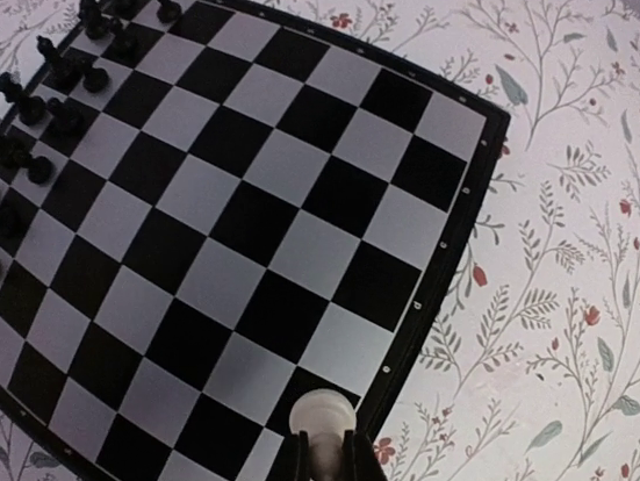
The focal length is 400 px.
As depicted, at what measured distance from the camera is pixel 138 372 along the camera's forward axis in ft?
0.529

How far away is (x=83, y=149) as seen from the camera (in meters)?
0.186

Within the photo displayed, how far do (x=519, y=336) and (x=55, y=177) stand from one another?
26.4 cm

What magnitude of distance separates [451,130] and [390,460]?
6.72 inches

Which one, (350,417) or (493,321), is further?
(493,321)

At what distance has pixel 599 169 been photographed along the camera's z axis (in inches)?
8.42

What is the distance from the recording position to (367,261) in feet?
0.581

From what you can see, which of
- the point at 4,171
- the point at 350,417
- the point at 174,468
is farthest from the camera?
the point at 4,171

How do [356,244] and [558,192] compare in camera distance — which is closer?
[356,244]

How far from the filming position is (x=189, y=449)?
15.4 cm

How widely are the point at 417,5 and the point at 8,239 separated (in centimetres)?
29.7

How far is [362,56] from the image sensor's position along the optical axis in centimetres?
20.5

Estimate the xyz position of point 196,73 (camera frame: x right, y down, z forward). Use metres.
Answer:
(-0.068, -0.092, 0.199)

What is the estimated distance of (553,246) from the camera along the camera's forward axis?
0.655ft

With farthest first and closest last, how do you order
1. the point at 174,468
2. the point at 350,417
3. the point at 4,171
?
1. the point at 4,171
2. the point at 174,468
3. the point at 350,417

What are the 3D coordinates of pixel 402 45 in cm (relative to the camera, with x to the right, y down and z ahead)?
(5.2, -12.4, 22.8)

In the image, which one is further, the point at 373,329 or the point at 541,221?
the point at 541,221

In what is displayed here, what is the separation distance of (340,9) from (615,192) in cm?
21.9

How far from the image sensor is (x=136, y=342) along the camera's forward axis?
0.165 meters

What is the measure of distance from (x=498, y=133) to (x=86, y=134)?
22.7cm

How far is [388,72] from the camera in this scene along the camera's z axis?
20.3 centimetres

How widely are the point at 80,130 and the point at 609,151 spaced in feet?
1.093

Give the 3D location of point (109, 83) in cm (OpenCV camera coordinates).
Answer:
(-12.2, -9.2, 19.6)
